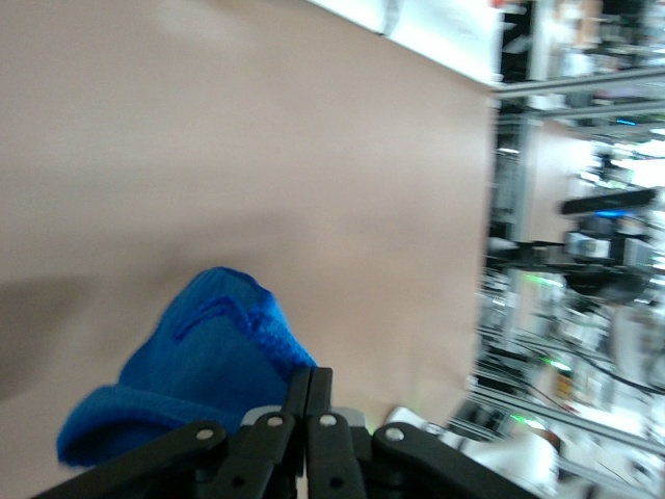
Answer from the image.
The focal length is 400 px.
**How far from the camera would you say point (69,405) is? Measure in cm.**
About 44.9 cm

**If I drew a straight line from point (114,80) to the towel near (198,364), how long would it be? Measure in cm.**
About 40.6 cm

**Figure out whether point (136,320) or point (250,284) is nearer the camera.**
Point (250,284)

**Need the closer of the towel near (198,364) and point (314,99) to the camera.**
The towel near (198,364)

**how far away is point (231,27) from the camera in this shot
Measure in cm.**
About 55.0 cm

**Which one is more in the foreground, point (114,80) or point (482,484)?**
Point (482,484)

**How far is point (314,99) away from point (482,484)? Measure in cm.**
About 69.2 cm

